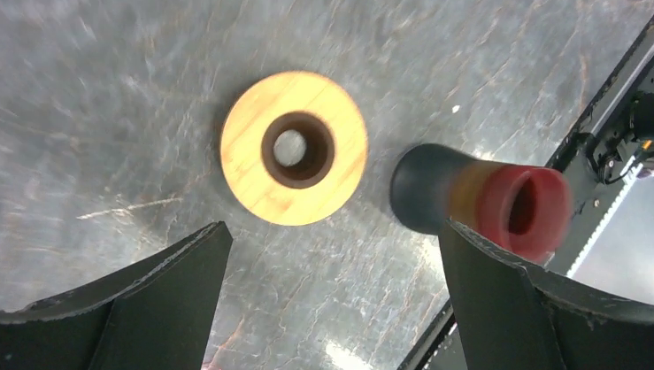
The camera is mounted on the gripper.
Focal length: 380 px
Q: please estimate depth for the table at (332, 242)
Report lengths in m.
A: 0.356
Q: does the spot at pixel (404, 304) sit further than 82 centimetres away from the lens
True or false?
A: False
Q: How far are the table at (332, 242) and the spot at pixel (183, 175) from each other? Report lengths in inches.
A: 5.6
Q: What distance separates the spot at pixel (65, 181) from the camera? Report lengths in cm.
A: 26.5
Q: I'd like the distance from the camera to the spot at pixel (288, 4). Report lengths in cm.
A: 30.6
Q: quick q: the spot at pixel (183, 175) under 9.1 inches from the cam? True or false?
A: False
